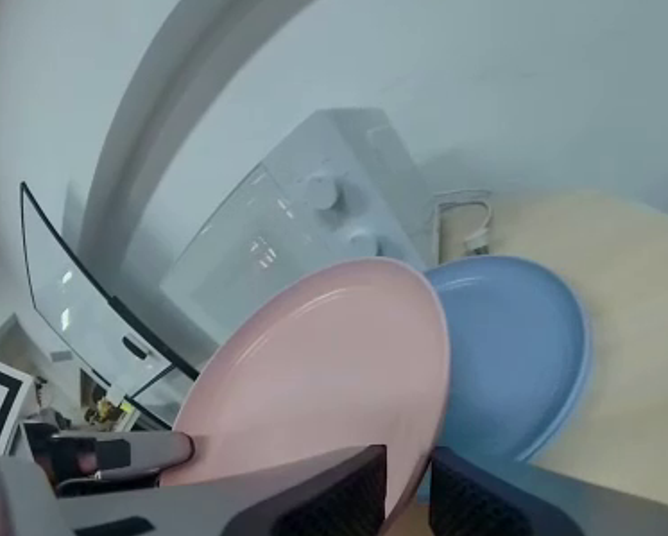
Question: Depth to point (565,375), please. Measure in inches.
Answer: Roughly 4.9 in.

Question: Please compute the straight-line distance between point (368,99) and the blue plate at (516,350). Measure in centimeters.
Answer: Straight line: 63.5 cm.

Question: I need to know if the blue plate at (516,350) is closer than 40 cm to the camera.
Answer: yes

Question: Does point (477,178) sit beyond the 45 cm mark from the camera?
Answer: yes

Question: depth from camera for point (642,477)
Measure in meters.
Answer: Estimated at 0.053 m.

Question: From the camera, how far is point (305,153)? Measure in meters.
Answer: 0.293 m, roughly.

